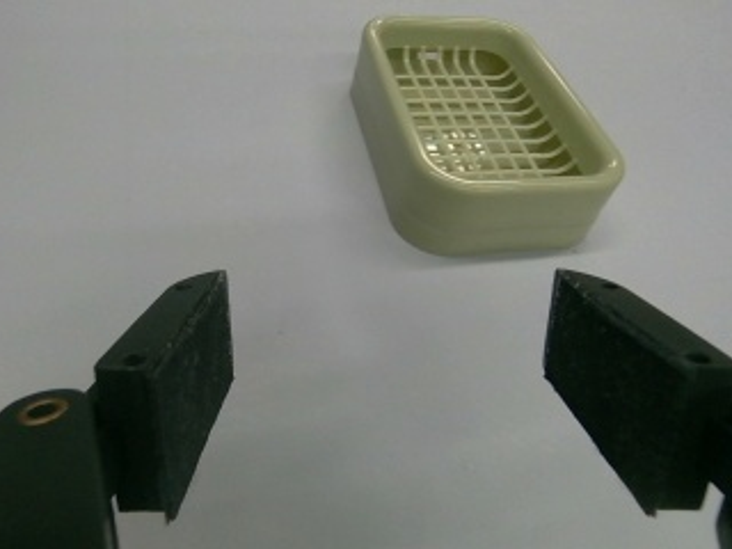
- Need depth of pixel (296, 152) from the camera. Answer in centimetres.
- Roughly 21.9 centimetres from the viewpoint.
- What distance separates pixel (161, 392) from the camera, in centimetres?
- Pixel (161, 392) sits about 6.7 centimetres away.
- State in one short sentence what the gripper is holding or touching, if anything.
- The gripper isn't holding or touching any object.
- How much farther into the scene does pixel (520, 53) lie than pixel (458, 181), in centimetres?
- Depth difference is 7.2 centimetres.
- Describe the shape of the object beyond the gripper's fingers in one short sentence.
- It is rectangular with rounded corners and an open top.
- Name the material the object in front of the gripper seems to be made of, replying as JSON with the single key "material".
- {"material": "plastic"}
- I'd like to know how much farther the soap dish at pixel (486, 131) is than pixel (520, 346) from where the camera is. Answer in centimetres.
- 4.9 centimetres farther.
